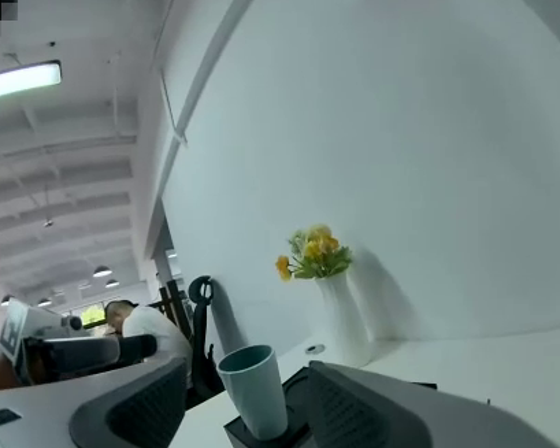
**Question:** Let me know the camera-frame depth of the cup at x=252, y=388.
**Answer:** 19.3 centimeters

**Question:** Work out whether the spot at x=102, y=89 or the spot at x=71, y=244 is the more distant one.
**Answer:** the spot at x=71, y=244

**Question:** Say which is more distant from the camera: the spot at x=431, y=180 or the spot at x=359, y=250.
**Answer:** the spot at x=359, y=250

